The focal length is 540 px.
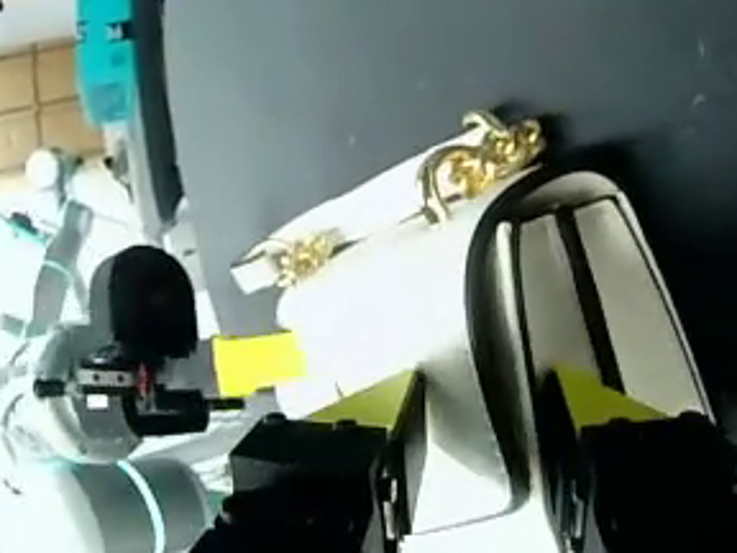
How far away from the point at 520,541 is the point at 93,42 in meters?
1.493

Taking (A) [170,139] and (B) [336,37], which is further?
(A) [170,139]

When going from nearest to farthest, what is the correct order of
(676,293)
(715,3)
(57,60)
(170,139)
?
(715,3)
(676,293)
(170,139)
(57,60)

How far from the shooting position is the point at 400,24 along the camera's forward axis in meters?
0.175

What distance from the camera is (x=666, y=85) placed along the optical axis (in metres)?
0.095

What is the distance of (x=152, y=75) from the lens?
4.185 feet

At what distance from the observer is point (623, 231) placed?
4.23 inches

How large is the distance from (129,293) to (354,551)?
0.908ft

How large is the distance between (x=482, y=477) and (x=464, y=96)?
0.358ft

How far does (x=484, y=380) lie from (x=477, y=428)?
0.037ft

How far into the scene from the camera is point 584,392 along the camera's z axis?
0.311 feet

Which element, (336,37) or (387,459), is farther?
(336,37)

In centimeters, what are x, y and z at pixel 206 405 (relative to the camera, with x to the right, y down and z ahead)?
(-8.6, 6.9, 27.1)

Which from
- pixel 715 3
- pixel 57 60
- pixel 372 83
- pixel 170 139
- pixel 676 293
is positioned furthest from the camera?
pixel 57 60

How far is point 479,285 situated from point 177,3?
61.6 centimetres

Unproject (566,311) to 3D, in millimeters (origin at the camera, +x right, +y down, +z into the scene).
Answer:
(42, 8, 110)

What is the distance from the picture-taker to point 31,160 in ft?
4.020

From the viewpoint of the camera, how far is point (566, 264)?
0.111 meters

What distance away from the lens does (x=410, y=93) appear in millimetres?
182

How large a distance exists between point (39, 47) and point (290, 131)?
3342 mm

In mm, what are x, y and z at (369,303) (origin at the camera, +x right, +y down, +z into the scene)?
(0, 7, 146)

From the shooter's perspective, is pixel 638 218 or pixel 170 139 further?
pixel 170 139

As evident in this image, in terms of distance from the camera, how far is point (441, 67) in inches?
6.37
